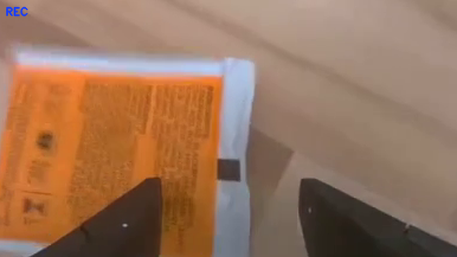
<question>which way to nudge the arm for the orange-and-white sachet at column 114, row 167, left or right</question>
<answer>left</answer>
